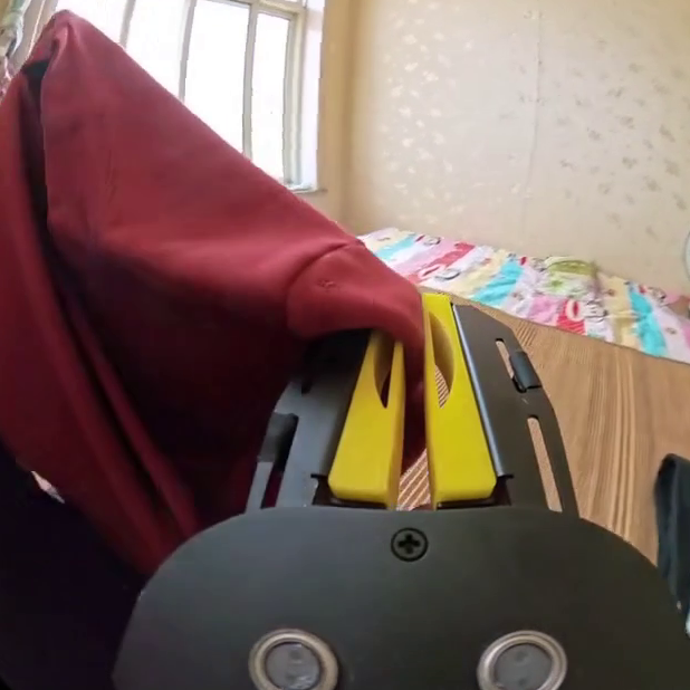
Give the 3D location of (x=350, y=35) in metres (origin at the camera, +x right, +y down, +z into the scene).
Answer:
(-0.100, -2.298, 1.647)

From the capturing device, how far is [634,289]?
42.91 inches

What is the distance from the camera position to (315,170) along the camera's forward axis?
2.06m

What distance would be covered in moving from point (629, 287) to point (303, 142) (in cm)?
232.8

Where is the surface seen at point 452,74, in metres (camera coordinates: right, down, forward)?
(0.584, -1.645, 1.375)

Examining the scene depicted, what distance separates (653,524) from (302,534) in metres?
0.65

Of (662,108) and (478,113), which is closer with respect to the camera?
(662,108)

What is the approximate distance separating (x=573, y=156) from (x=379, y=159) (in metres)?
1.33

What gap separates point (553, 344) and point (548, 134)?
1261 mm

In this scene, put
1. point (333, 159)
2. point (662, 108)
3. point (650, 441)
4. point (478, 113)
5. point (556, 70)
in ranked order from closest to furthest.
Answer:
1. point (650, 441)
2. point (662, 108)
3. point (556, 70)
4. point (478, 113)
5. point (333, 159)

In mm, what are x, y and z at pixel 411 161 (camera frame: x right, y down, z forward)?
(408, -1223, 1834)

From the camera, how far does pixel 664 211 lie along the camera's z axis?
2.988 feet

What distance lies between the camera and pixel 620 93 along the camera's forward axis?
810mm

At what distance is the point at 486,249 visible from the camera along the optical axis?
1663 mm

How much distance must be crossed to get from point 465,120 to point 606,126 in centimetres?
84.2

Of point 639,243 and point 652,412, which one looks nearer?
point 652,412

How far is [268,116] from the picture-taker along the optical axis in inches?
72.48

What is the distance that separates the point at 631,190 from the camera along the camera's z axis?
1000mm

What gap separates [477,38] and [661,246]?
5.323 ft

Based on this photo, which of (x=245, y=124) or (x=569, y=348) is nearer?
(x=569, y=348)

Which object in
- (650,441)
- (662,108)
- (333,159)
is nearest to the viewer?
(650,441)

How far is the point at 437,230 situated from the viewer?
192.0 cm

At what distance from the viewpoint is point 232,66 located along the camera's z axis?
1.49m
